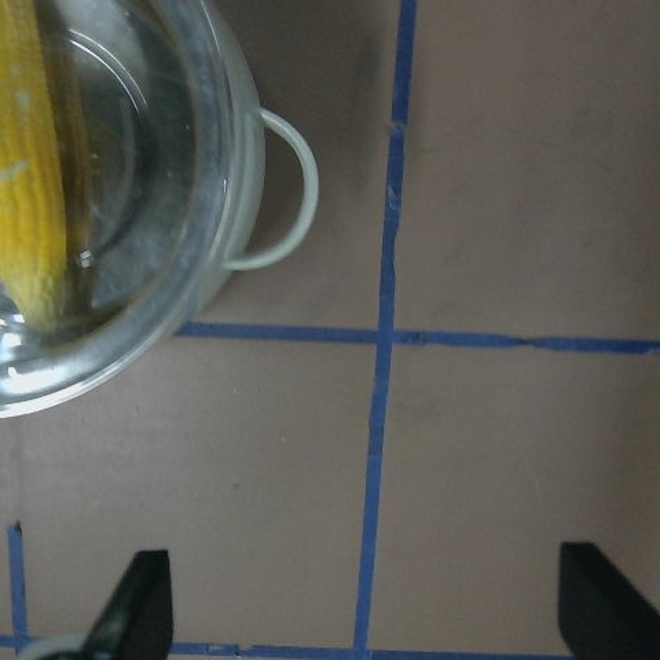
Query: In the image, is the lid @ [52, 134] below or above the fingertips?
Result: above
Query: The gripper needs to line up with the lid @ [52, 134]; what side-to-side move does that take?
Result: left by 14.5 cm
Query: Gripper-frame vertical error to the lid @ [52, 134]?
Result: up by 14.2 cm
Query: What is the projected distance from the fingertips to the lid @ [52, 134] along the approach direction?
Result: approx. 17.6 cm
